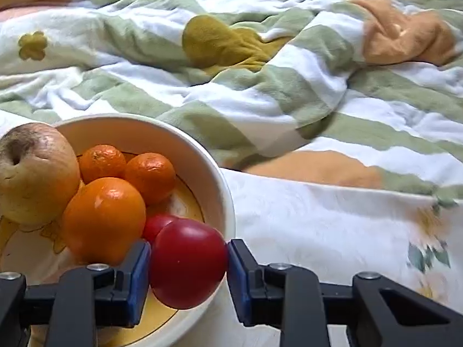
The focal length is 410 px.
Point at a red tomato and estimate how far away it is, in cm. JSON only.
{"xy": [188, 265], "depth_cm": 12.9}
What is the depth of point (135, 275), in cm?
10.7
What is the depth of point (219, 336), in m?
0.234
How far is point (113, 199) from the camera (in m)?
0.242
